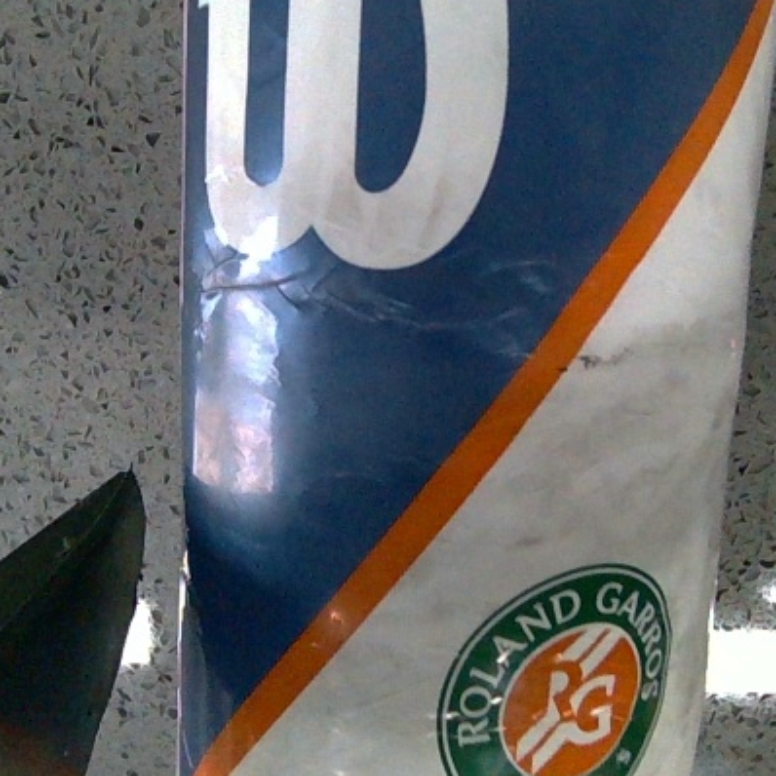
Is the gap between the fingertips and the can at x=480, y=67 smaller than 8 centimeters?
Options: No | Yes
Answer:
Yes
